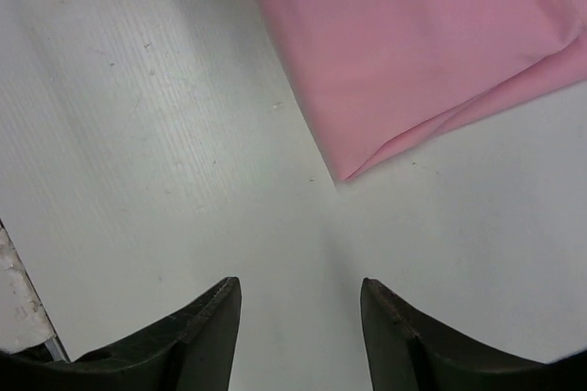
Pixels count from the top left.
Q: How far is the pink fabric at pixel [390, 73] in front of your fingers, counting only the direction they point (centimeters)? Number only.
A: 15.2
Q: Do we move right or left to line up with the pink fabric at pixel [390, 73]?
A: right
